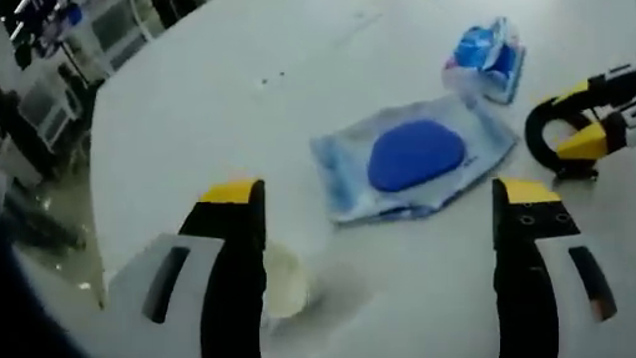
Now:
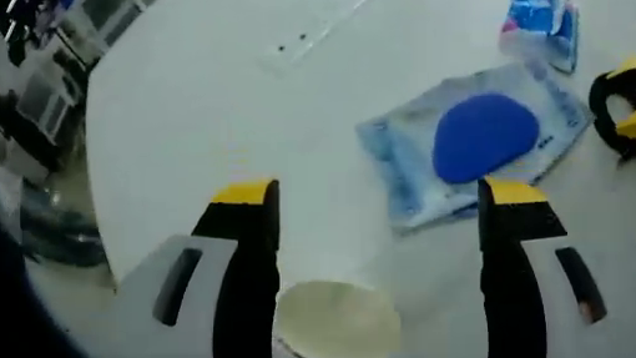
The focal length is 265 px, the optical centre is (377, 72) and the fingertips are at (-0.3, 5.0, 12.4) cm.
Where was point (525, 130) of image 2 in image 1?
[452, 150]
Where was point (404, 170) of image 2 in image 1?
[343, 177]
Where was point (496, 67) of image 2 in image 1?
[434, 99]
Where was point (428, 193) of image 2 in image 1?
[361, 197]
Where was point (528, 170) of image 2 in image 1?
[452, 184]
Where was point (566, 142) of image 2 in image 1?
[491, 162]
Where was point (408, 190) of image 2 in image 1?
[345, 193]
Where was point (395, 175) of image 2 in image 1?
[335, 181]
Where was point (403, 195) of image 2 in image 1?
[340, 197]
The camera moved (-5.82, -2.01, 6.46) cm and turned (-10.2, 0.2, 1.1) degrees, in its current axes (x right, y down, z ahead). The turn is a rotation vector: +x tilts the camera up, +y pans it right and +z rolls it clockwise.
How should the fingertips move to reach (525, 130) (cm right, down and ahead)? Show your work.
Same point in image 1: (452, 150)
Lens distortion: too large to triangulate
Depth ≈ 21.3 cm
Right of the camera ≈ 13.7 cm
Down from the camera ≈ 5.4 cm
From the fingertips = (right, down, depth) - fingertips = (13.7, 5.4, 21.3) - (-0.3, 5.0, 12.4) = (14.0, 0.4, 8.9) cm
If I closed now, would that point be between the fingertips? no
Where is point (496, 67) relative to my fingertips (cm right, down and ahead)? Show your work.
Same point in image 1: (434, 99)
Lens distortion: too large to triangulate
Depth ≈ 25.7 cm
Right of the camera ≈ 12.5 cm
Down from the camera ≈ -0.5 cm
From the fingertips = (right, down, depth) - fingertips = (12.5, -0.5, 25.7) - (-0.3, 5.0, 12.4) = (12.8, -5.5, 13.3) cm
If I closed now, would that point be between the fingertips? no
